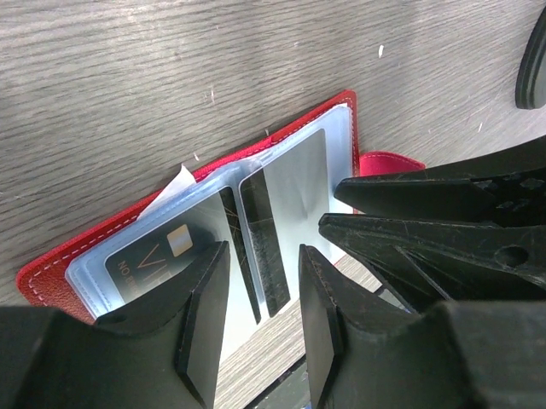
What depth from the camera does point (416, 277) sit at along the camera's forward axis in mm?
167

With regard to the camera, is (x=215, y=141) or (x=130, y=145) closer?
(x=130, y=145)

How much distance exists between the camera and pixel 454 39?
0.234m

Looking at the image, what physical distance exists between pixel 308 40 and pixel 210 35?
0.048 meters

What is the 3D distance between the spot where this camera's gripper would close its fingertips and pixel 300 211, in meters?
0.038

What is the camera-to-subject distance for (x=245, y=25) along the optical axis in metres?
0.130

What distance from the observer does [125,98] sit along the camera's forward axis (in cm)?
11.1

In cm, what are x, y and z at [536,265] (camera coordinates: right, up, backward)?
(8.3, -1.9, -11.7)

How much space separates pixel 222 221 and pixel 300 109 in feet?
0.202

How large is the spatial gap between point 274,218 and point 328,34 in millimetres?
84

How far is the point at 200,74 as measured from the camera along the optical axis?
0.125 m

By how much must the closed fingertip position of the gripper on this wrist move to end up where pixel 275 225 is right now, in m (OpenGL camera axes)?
(0.006, 0.009, -0.021)

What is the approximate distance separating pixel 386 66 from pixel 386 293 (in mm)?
197

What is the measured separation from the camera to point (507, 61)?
31.1 cm

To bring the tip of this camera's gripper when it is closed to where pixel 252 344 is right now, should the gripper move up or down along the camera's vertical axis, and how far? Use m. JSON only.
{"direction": "down", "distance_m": 0.061}

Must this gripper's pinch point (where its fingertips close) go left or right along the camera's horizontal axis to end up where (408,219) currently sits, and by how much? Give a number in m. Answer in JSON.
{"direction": "right", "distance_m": 0.062}

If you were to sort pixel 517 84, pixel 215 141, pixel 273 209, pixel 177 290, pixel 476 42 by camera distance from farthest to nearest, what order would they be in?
pixel 517 84 → pixel 476 42 → pixel 273 209 → pixel 215 141 → pixel 177 290

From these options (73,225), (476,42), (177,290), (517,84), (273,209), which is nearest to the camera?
(177,290)

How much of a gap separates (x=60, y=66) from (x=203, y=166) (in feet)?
0.186

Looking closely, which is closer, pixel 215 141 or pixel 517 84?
pixel 215 141

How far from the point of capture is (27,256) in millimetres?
109

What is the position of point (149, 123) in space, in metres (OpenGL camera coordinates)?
(-0.040, 0.026, -0.119)

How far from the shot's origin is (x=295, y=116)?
0.536ft

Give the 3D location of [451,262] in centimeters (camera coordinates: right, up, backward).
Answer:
(7.2, -2.3, -15.0)

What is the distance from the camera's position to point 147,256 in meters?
0.126

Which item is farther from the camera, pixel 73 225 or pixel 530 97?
pixel 530 97

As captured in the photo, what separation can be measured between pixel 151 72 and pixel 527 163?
0.145 metres
